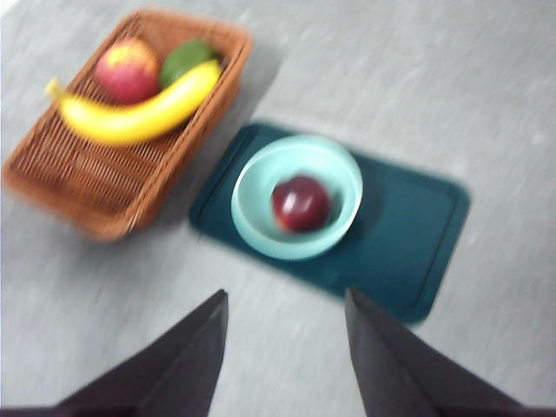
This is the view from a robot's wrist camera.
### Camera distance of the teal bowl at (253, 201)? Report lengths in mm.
About 390 mm

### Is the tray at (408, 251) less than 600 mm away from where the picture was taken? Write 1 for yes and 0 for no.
1

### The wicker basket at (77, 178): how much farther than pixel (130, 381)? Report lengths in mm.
About 402 mm

